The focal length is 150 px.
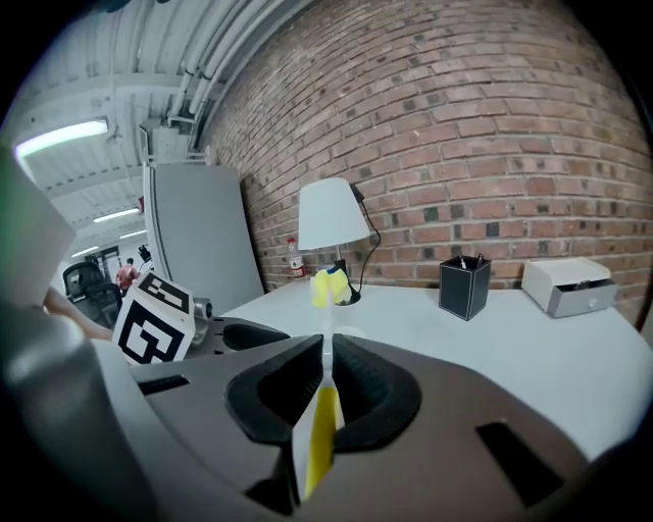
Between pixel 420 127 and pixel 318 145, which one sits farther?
pixel 318 145

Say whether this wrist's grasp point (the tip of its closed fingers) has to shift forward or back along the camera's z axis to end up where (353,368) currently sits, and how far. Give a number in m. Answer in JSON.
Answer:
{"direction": "back", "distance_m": 0.029}

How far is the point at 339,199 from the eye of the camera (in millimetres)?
371

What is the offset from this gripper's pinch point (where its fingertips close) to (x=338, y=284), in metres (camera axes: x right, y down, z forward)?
(0.019, -0.019, 0.103)

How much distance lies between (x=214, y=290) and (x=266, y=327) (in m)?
0.742

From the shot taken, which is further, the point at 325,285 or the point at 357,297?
the point at 357,297

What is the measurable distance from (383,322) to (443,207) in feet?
1.188

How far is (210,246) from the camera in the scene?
715 mm

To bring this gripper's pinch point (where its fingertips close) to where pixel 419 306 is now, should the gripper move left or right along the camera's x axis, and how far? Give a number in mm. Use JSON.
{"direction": "right", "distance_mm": 243}

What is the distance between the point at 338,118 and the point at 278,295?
753mm

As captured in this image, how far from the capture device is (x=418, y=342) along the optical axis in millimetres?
253

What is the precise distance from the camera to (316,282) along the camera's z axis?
210mm

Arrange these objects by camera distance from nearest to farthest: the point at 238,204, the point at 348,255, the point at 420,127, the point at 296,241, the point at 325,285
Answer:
the point at 325,285 < the point at 420,127 < the point at 348,255 < the point at 296,241 < the point at 238,204

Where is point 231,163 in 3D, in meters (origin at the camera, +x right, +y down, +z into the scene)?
(-0.782, -0.765, 0.985)

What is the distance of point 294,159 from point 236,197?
1.526 feet

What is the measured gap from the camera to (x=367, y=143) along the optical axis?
436 millimetres

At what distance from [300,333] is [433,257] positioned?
44.3 centimetres

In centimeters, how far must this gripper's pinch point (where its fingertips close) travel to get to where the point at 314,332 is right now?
27.9

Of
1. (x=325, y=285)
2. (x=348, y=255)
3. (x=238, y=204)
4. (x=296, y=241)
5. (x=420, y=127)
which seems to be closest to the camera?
(x=325, y=285)

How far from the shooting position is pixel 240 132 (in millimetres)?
826

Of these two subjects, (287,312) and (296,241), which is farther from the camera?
(296,241)

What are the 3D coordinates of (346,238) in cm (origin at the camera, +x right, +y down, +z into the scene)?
(4.0, -5.2, 36.2)

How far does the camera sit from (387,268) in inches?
20.76

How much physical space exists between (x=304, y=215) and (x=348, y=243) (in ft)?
0.801

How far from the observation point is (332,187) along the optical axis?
0.366 m

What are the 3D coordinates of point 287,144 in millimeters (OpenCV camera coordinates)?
(-204, -556, 626)

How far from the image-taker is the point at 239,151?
881 mm
